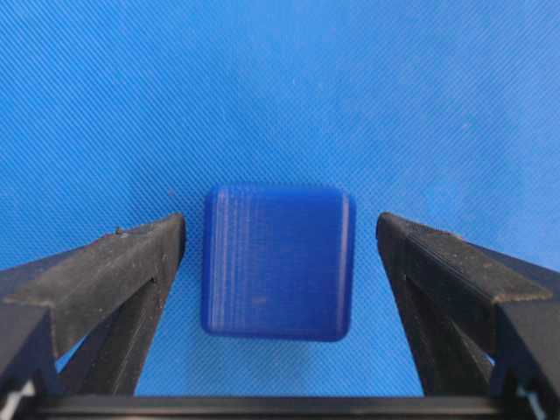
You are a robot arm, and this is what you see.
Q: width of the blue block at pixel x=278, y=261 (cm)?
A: 4.0
